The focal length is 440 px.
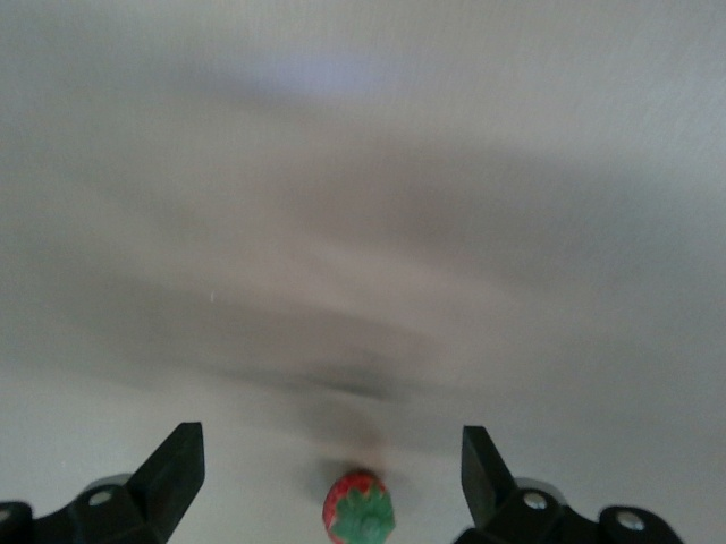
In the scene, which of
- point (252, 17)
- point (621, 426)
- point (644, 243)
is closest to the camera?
point (252, 17)

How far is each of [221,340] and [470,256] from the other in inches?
4.03

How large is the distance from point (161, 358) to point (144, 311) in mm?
22

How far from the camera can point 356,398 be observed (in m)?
0.19

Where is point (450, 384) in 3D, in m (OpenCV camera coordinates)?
(0.035, 0.046, 0.181)

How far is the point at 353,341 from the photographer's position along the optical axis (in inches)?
6.86

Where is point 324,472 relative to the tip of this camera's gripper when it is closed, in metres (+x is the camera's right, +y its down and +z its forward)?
(-0.008, 0.033, 0.040)

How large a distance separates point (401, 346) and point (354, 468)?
71mm

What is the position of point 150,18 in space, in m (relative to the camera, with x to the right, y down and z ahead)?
(-0.064, -0.076, 0.129)

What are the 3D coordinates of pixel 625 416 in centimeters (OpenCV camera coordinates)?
(11.0, 6.1, 18.5)

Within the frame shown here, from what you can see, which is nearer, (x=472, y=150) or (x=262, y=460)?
(x=472, y=150)

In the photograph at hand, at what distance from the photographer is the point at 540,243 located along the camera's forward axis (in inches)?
6.10

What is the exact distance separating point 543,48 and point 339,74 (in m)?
0.06

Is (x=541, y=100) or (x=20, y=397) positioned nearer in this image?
(x=541, y=100)

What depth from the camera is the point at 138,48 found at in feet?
0.43

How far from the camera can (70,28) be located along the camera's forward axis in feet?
0.43

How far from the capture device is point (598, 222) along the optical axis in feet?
0.50

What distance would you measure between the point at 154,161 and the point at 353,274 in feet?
0.26

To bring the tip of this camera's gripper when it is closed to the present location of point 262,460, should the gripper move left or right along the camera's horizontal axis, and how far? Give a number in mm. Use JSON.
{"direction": "left", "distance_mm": 37}

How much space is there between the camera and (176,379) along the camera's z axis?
184 mm

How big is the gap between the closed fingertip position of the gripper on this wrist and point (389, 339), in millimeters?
41

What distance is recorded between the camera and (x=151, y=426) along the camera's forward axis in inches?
7.71

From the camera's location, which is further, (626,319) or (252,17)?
(626,319)

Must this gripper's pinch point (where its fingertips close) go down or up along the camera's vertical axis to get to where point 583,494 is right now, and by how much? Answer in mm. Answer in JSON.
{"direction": "down", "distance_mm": 44}

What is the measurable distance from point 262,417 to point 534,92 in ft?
0.54

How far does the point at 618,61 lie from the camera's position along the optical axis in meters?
0.13

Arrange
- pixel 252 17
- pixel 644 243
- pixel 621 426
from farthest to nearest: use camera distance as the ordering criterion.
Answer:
pixel 621 426 → pixel 644 243 → pixel 252 17
